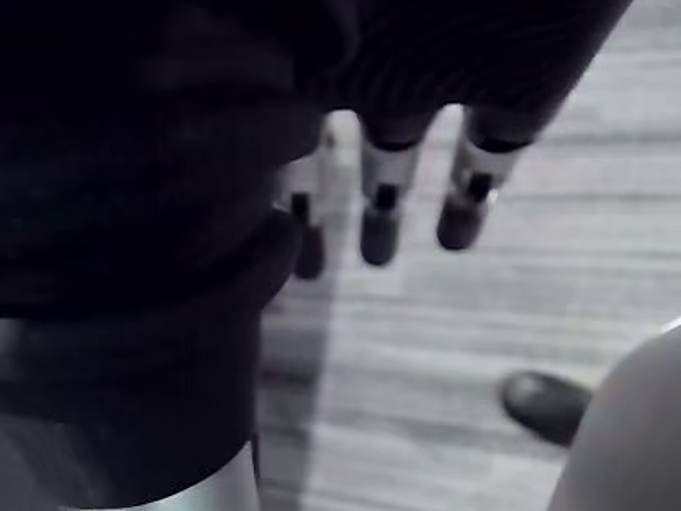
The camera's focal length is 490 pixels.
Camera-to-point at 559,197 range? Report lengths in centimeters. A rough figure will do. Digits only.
57
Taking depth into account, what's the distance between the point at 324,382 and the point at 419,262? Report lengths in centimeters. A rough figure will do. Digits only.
19
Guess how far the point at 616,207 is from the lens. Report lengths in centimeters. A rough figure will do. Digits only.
55
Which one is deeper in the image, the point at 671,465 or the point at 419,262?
point at 419,262
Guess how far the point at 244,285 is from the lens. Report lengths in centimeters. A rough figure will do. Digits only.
6
